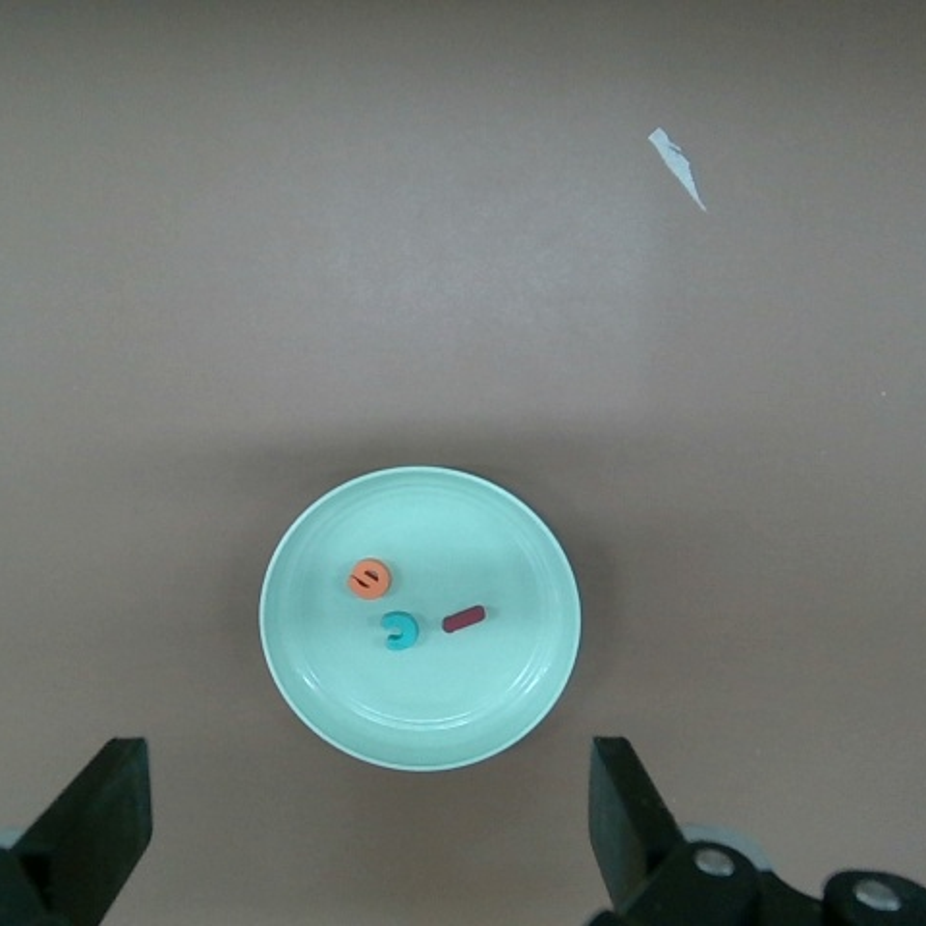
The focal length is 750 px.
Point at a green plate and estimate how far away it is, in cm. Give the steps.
Pixel: (444, 703)
Edges: (309, 508), (529, 727)
Apparent size = sqrt((529 - 309)^2 + (727 - 508)^2) = 310 px
Physical size: about 19.6 cm
Distance = focal length * physical size / apparent size = 750 * 19.6 / 310 = 47.4 cm
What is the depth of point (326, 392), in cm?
46.4
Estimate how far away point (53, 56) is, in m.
0.436
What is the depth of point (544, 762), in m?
0.500
